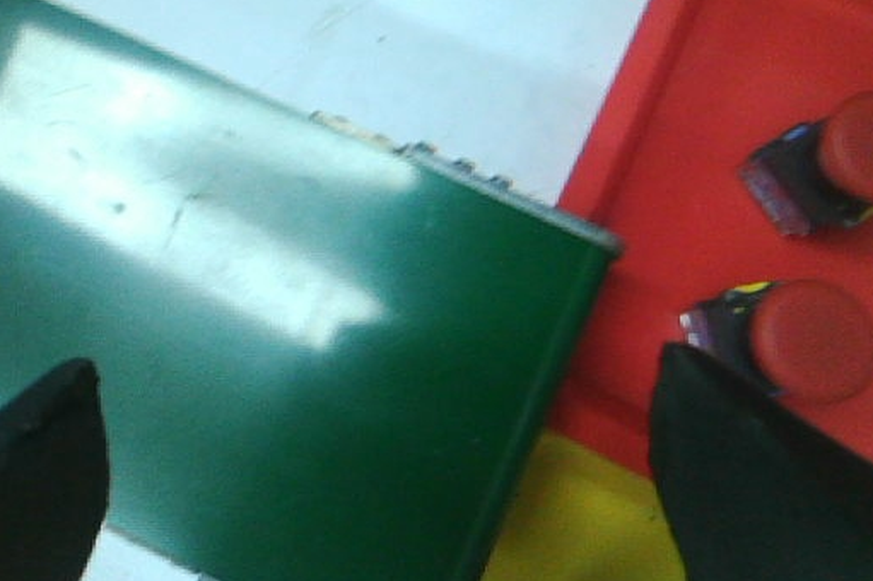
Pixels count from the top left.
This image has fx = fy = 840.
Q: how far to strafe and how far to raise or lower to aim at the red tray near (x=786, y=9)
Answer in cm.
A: You'd go 17.0 centimeters to the right and 1.5 centimeters up.
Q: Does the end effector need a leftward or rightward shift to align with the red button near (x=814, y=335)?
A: right
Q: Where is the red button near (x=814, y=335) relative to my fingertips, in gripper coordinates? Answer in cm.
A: In the end effector's own frame, reaching the red button near (x=814, y=335) takes a move of 13.1 centimeters to the right, 6.4 centimeters down and 13.2 centimeters forward.
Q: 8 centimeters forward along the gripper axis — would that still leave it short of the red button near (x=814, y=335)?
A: Yes
